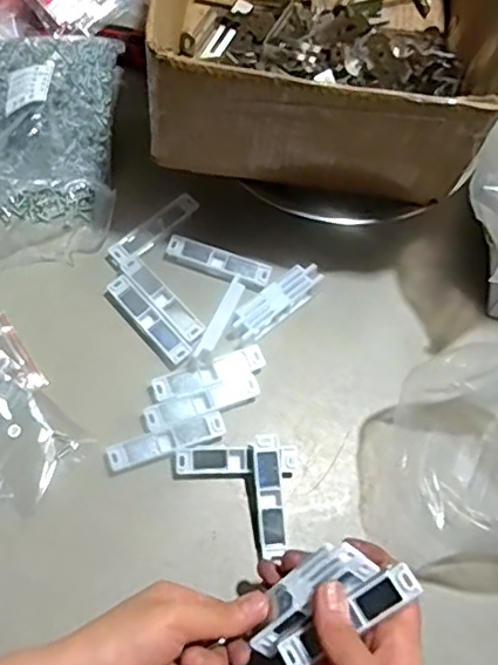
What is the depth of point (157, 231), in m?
0.597
